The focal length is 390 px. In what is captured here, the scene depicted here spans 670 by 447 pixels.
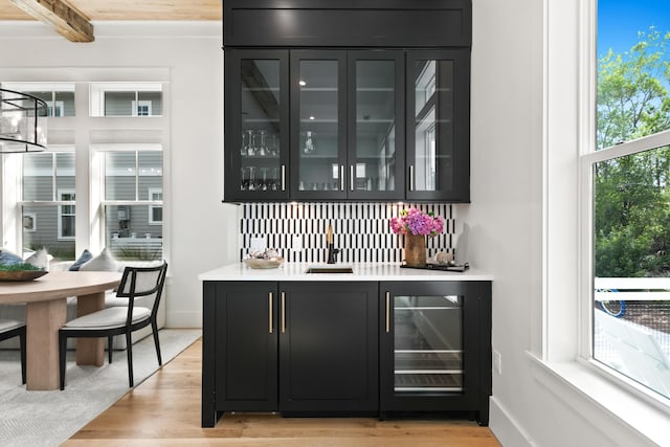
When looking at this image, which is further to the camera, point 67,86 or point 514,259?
point 67,86

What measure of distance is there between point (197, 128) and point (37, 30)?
6.84 feet

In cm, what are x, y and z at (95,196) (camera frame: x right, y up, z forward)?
(-274, 31, 451)

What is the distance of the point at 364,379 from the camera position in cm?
225

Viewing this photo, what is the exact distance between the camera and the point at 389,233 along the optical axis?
298cm

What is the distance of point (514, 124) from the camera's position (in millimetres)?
1974

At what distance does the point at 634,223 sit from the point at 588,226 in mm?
266

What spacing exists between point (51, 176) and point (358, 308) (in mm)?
4296

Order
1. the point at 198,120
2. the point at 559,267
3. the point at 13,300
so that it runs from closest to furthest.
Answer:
the point at 559,267
the point at 13,300
the point at 198,120

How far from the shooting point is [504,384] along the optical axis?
2.10 meters

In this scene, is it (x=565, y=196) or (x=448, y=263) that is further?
(x=448, y=263)

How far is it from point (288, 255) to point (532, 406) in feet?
5.97

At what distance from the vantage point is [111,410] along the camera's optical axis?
2422 millimetres

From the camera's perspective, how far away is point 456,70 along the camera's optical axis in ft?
8.43

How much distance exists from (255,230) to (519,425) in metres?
2.05

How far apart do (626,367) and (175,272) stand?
13.4 feet

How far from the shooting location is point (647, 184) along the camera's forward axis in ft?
4.19

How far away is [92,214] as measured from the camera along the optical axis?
4.48 meters

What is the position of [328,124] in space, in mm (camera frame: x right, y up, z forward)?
(-45, 660, 2613)

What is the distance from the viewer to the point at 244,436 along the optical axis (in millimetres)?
2141

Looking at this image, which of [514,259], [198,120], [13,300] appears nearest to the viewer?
[514,259]

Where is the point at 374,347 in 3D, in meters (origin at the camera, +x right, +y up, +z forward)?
(0.22, -0.71, 2.25)

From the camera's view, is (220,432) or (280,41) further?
(280,41)
